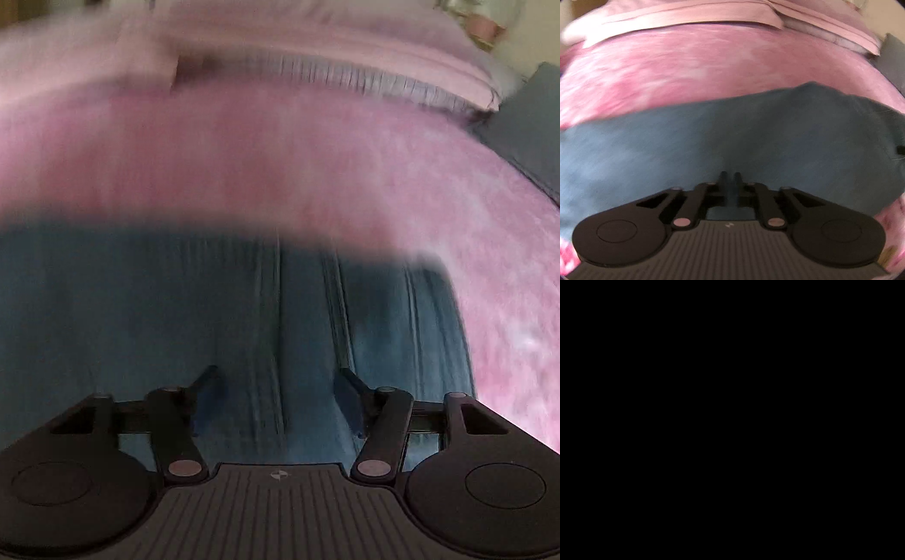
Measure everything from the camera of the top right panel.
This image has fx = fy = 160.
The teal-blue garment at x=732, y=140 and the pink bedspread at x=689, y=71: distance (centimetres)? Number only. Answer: 19.8
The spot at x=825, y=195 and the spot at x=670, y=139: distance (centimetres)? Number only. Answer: 19.6
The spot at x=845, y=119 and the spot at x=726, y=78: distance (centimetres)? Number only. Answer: 23.2
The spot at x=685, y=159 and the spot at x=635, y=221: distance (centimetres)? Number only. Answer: 12.0
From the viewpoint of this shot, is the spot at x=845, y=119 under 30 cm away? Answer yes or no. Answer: Yes
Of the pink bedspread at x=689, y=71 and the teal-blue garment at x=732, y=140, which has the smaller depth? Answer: teal-blue garment
